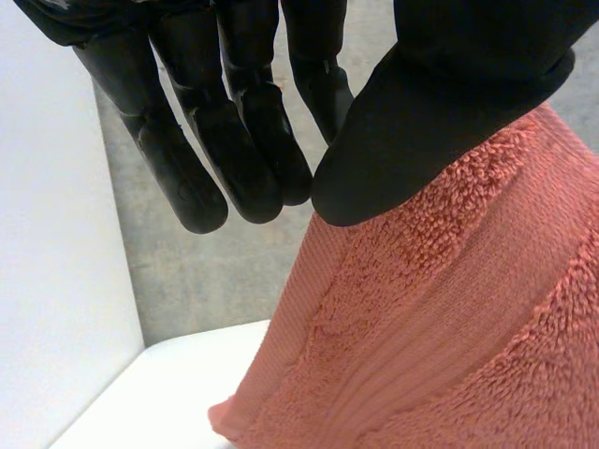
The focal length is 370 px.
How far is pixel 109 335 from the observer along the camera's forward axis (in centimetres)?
53.0

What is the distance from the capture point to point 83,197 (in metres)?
0.544

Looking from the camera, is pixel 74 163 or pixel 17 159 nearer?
pixel 17 159

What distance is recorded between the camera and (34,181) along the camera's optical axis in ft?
1.452

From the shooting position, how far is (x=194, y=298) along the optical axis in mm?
656

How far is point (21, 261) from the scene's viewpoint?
395 mm

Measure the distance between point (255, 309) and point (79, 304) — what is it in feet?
0.929

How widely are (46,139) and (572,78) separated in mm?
885

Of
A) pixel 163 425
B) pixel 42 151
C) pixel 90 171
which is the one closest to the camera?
pixel 163 425

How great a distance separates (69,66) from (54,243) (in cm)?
29.9

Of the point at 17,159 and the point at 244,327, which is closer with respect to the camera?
the point at 17,159

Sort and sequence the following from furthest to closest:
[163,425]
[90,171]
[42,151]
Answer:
[90,171] → [42,151] → [163,425]

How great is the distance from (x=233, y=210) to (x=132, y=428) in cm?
37.5

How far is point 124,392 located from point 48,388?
9.2 centimetres

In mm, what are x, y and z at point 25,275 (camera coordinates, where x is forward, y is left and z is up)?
(397, 299, -52)

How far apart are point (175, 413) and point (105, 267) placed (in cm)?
28.3

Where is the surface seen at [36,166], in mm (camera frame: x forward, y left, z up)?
(451, 328, 75)

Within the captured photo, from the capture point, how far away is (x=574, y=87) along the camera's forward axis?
27.01 inches

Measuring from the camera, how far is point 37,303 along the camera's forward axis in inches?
15.92

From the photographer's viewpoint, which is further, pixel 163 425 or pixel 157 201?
pixel 157 201

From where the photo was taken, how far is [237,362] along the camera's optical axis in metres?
0.490

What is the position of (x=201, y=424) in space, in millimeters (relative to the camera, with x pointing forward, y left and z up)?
(351, 95, -190)

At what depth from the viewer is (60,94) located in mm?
530
